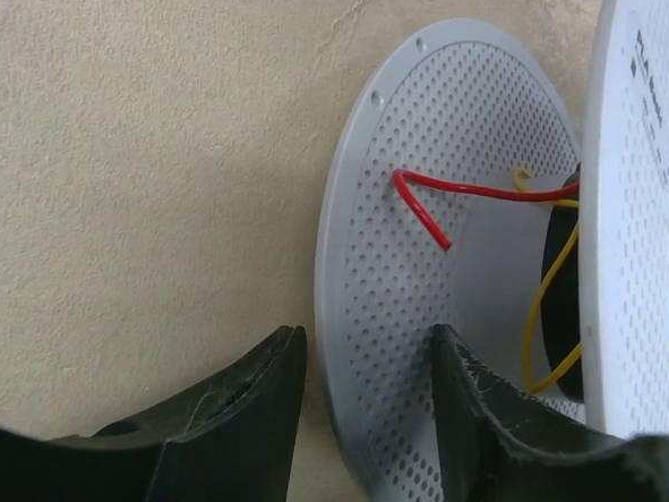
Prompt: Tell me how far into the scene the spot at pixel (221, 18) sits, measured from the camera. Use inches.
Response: 5.8

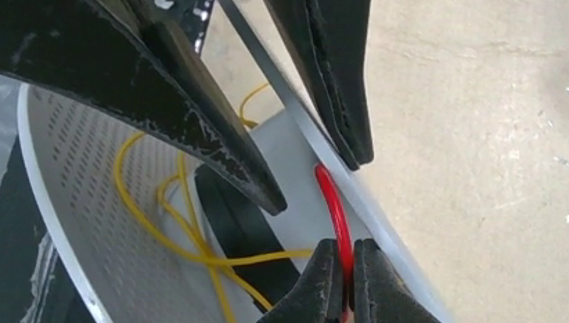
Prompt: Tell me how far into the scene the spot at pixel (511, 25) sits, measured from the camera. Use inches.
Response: 13.2

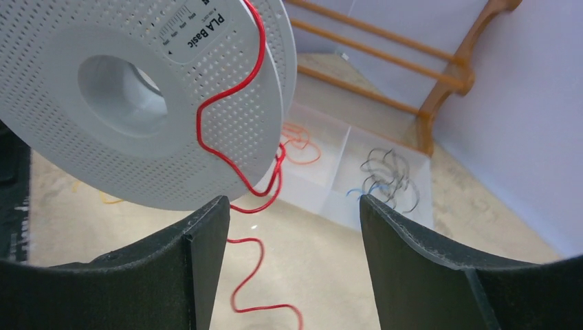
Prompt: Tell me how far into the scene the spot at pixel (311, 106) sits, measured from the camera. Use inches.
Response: 24.8

